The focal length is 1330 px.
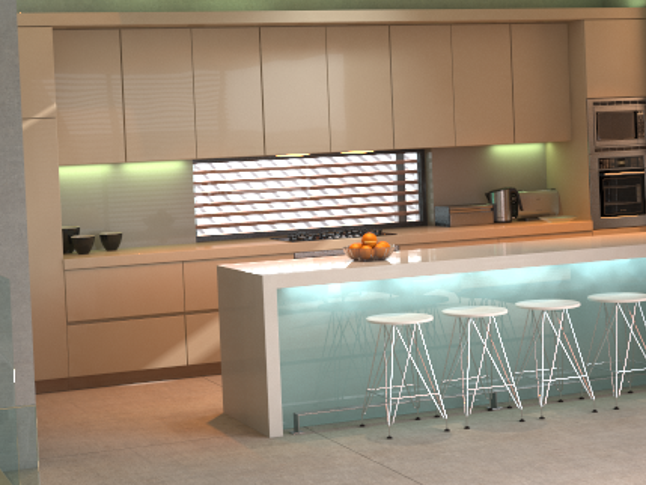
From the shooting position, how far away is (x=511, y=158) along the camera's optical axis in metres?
11.0

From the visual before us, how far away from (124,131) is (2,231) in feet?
8.73

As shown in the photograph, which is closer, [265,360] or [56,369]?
[265,360]

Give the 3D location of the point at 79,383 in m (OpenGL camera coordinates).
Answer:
(-1.67, -0.96, -9.10)

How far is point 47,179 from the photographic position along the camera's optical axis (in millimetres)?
8876

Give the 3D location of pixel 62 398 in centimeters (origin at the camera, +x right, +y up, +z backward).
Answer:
(-172, -103, -878)

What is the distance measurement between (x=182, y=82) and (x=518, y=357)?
126 inches

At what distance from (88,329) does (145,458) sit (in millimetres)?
2202

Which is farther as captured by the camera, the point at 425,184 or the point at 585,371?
the point at 425,184

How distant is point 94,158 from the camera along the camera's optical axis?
30.3 feet

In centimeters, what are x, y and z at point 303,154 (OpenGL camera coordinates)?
(-15, 66, -990)

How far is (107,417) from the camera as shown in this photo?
8.10 meters

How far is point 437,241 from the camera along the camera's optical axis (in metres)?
10.0

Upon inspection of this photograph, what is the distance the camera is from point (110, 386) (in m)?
9.17

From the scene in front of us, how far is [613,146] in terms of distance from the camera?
10628 millimetres

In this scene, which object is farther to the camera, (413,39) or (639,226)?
(639,226)

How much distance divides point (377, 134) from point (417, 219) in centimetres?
106

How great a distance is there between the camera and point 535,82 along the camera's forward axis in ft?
34.7

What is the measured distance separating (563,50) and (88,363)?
453 cm

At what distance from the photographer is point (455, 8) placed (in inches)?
421

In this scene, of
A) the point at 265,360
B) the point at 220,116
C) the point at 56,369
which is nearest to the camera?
the point at 265,360

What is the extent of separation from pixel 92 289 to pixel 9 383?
3.56 m

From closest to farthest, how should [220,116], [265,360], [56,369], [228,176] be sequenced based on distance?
1. [265,360]
2. [56,369]
3. [220,116]
4. [228,176]
